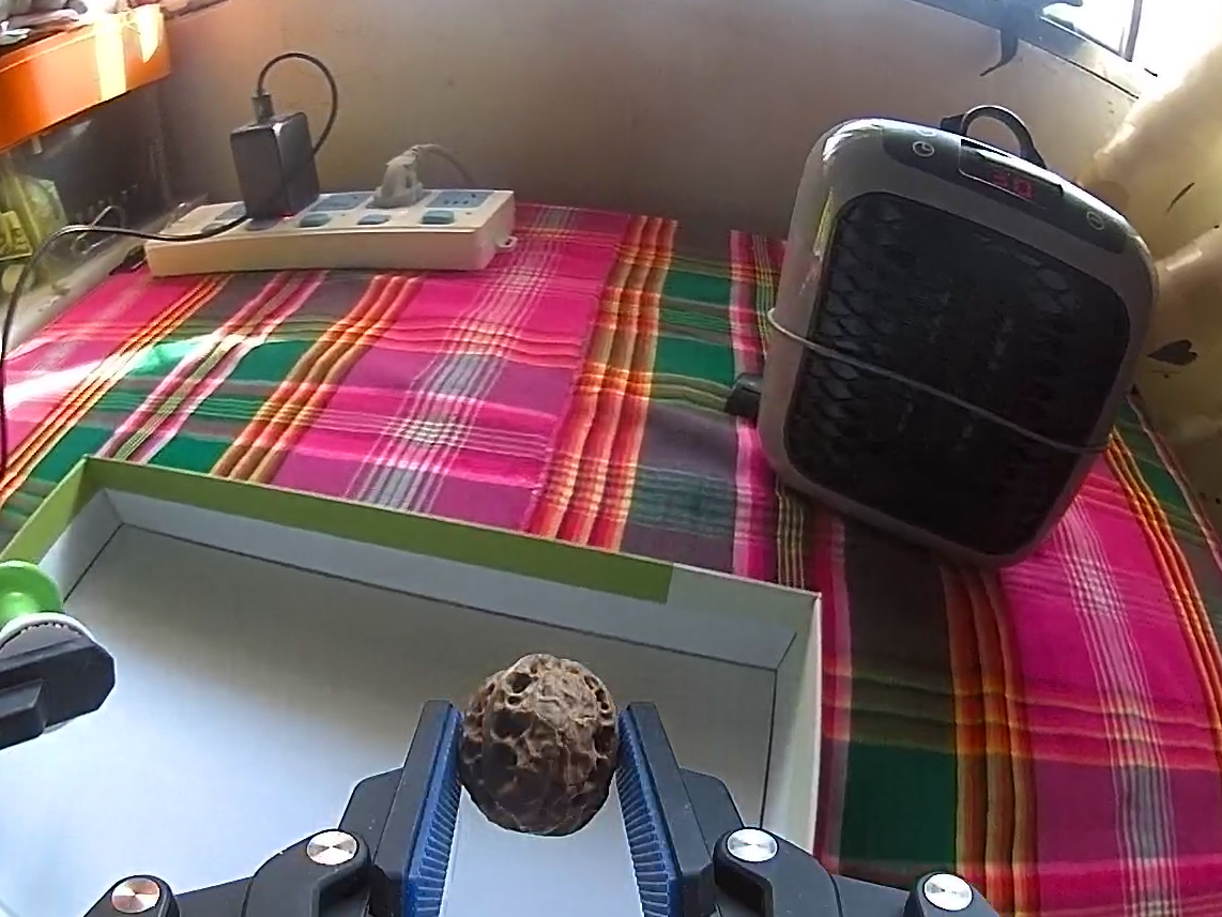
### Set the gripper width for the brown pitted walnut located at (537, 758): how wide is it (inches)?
1.1 inches

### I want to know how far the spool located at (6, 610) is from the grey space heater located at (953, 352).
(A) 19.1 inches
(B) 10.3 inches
(B)

